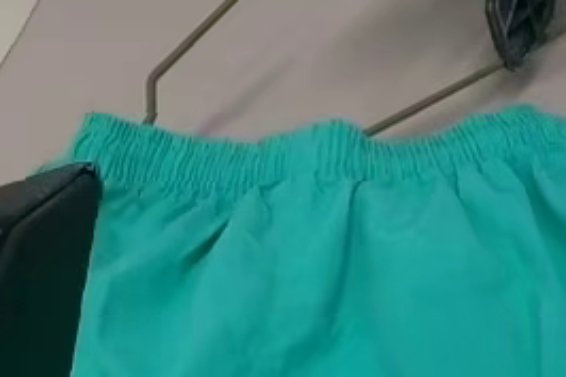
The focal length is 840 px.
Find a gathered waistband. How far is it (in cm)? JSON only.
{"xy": [130, 152], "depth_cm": 37.1}
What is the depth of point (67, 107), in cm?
45.6
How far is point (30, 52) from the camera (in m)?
0.513
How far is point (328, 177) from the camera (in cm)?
33.1
